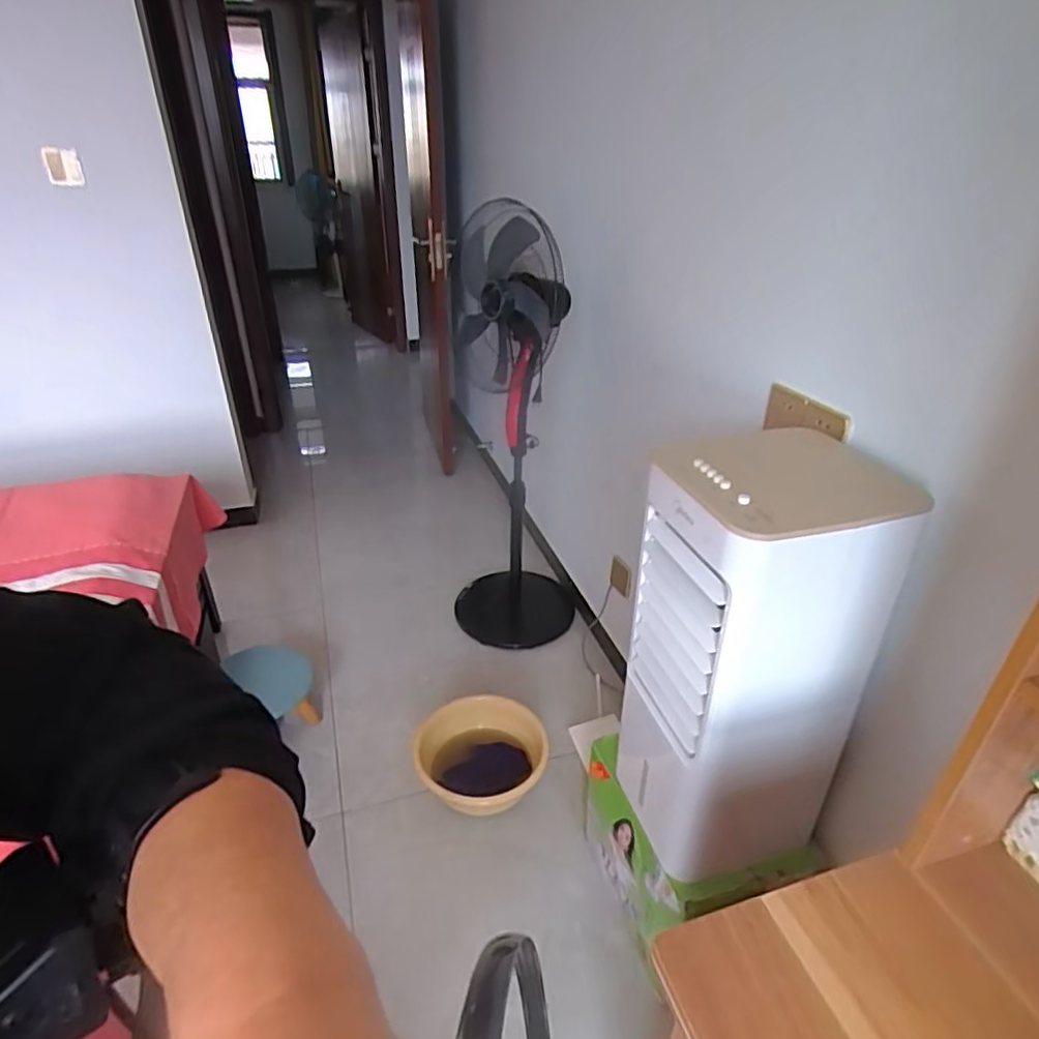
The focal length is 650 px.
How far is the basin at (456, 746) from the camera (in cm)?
153.6
